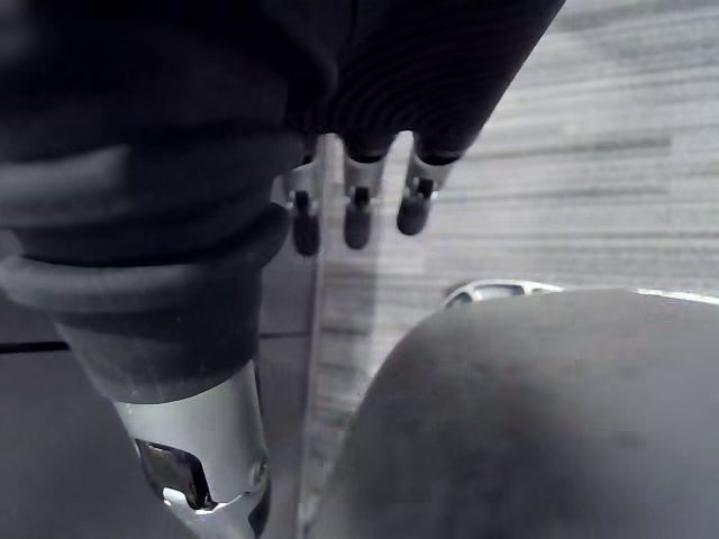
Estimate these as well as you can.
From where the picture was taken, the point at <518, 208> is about 543 millimeters away.
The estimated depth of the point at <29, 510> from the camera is 176 millimeters.
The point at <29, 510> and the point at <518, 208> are 624 millimeters apart.
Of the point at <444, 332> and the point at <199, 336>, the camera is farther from the point at <444, 332>.
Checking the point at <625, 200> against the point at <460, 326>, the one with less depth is the point at <460, 326>.
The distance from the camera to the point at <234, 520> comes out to 86 millimeters.
